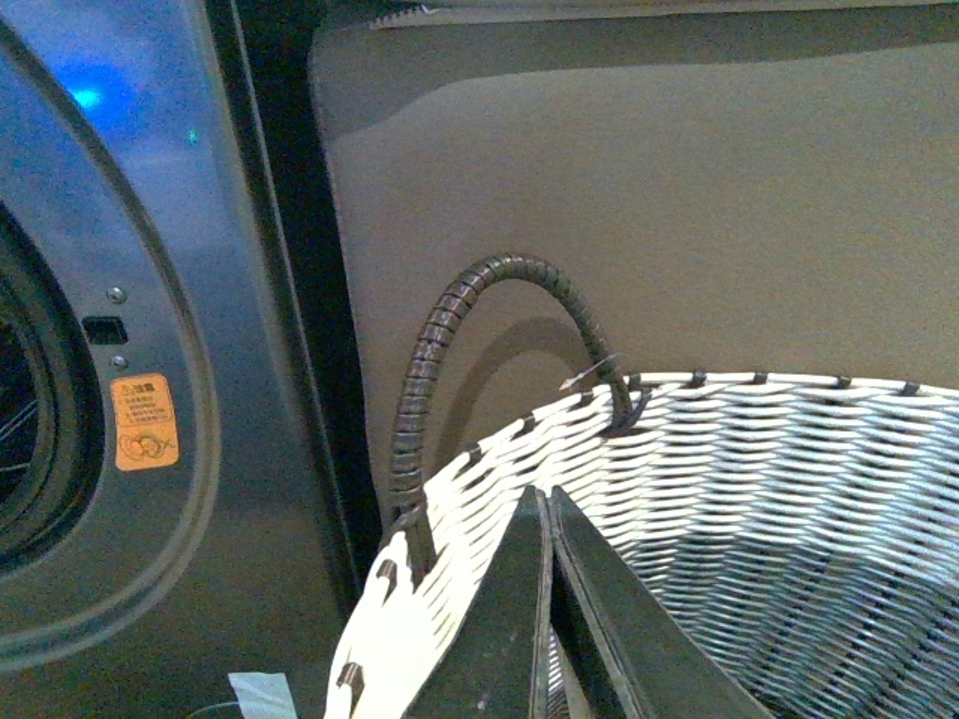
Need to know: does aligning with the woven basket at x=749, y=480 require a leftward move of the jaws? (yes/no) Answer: No.
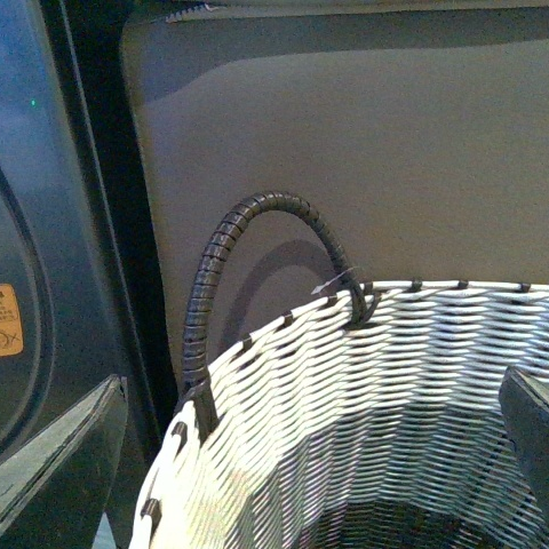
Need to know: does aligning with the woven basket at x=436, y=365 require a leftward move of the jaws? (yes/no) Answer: No.
